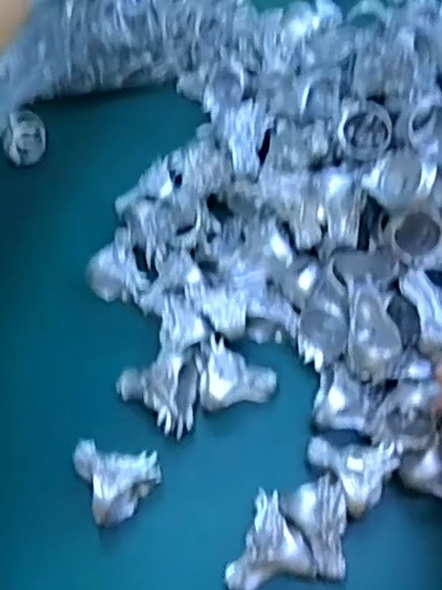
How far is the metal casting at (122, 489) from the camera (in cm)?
30.5
